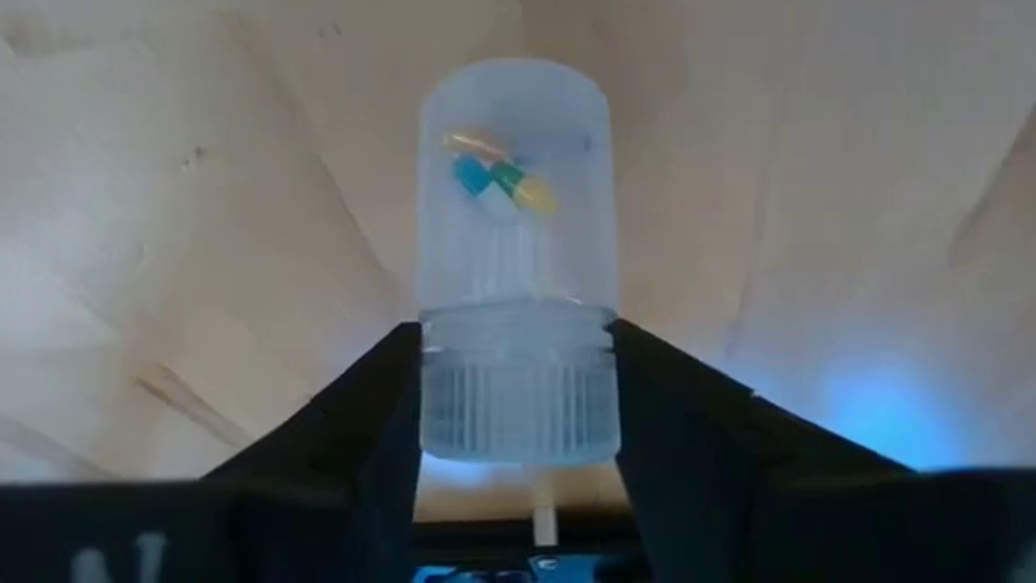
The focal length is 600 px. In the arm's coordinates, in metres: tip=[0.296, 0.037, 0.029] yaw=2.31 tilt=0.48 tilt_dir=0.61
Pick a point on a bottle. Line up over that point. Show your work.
Bottle: at (518, 274)
Where the gripper would land: (513, 345)
Gap right in the picture ~ 0.000 m
Gap up in the picture ~ 0.019 m
Picture right, in the arm's axes = (cos(yaw), sin(yaw)) = (cos(2.31), sin(2.31)) = (-0.674, 0.739)
Picture up, in the arm's axes = (-sin(yaw), cos(yaw)) = (-0.739, -0.674)
Move = gap right * picture right + gap up * picture up = 0.000 * (-0.674, 0.739) + 0.019 * (-0.739, -0.674) = (-0.014, -0.013) m
Goal = tip + move = (0.296, 0.037) + (-0.014, -0.013) = (0.282, 0.024) m
Length of the move = sqrt((-0.014)**2 + (-0.013)**2) = 0.019 m
Lined up to begin with (within 0.02 m)? 0.019 < 0.02, so yes
